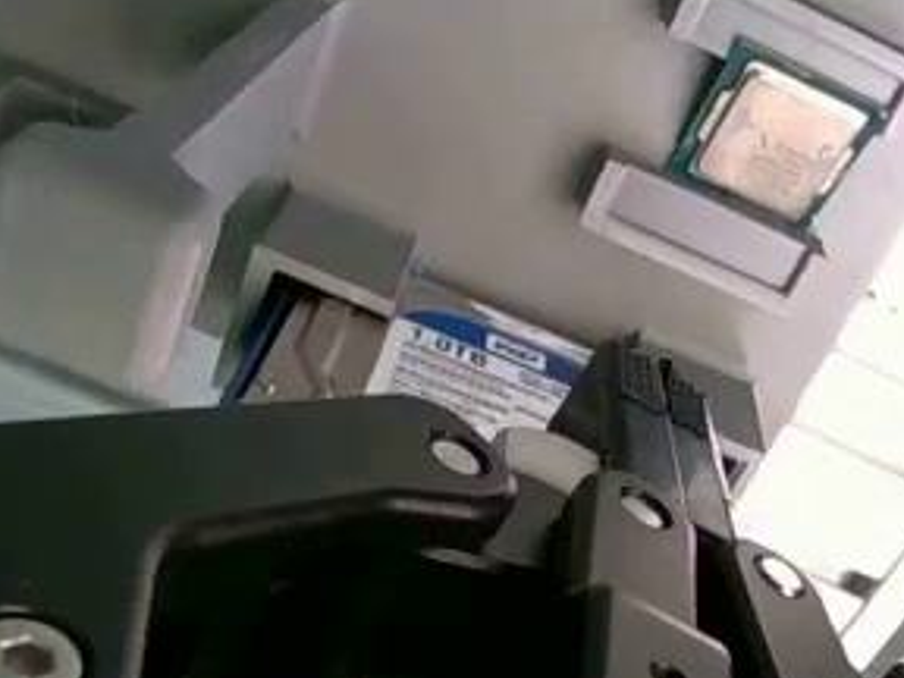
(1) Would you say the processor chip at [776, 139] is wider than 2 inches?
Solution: Nope
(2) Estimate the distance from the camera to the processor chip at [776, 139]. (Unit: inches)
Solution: 11.2 inches
